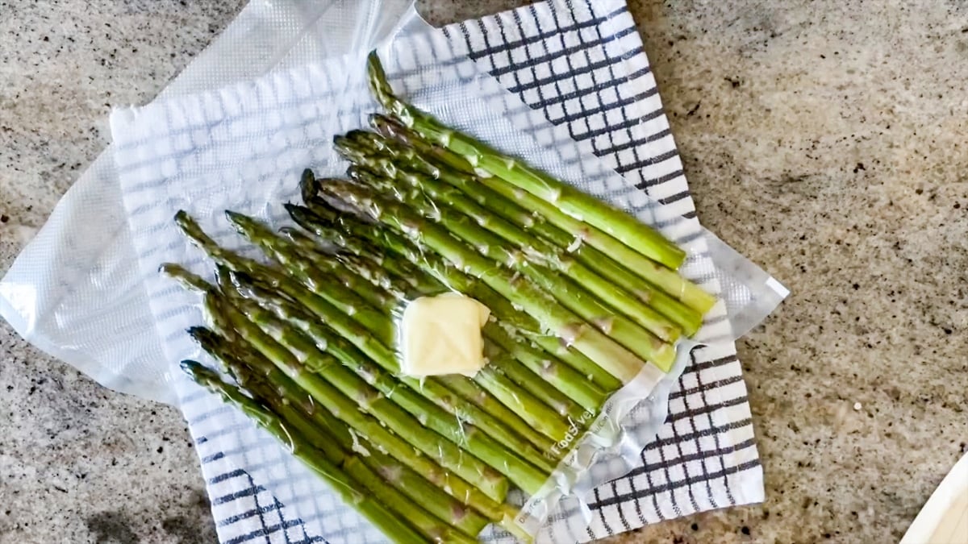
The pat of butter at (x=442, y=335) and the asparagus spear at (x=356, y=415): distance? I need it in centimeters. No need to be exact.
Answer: ~5cm.
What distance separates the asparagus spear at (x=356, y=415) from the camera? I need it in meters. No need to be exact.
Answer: ~0.56m.
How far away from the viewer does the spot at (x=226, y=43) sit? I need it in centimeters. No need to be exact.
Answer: ~60cm.
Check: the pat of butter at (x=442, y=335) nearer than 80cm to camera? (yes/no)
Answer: Yes.
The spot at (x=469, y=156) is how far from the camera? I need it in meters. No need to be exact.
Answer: ~0.57m.
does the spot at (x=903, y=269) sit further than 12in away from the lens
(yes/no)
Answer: Yes.
